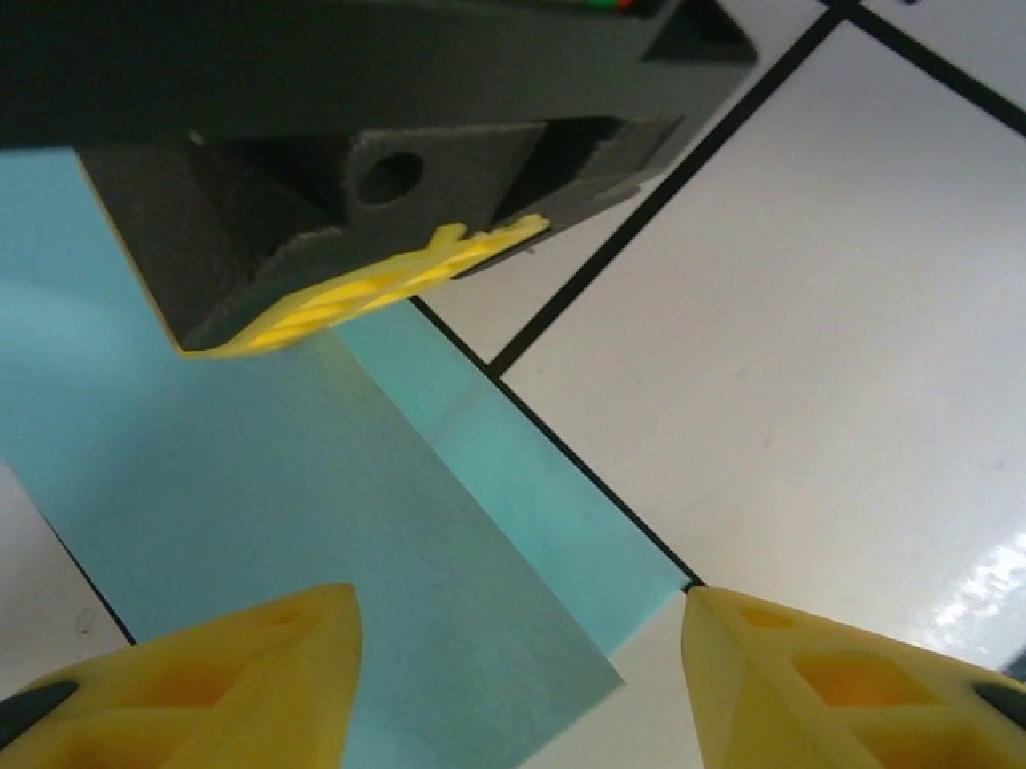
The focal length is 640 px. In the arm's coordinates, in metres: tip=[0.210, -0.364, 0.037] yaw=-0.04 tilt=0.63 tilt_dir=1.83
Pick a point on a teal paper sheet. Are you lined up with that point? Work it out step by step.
Teal paper sheet: pixel (212, 489)
Going straight down, the gripper lands at: (551, 585)
Offset right in the image ≈ -0.078 m
Offset up in the image ≈ 0.018 m
Image right, in the arm's axes = (cos(yaw), sin(yaw)) = (cos(-0.04), sin(-0.04)) = (0.999, -0.040)
Image up, in the arm's axes = (-sin(yaw), cos(yaw)) = (0.040, 0.999)
Move = offset right × image right + offset up × image up = -0.078 × (0.999, -0.040) + 0.018 × (0.040, 0.999) = (-0.077, 0.021) m
Goal = tip + move = (0.210, -0.364) + (-0.077, 0.021) = (0.133, -0.343) m
Distance to move = √((-0.077)² + 0.021²) = 0.080 m
Lined up (within 0.02 m)? 0.080 ≥ 0.02, so no
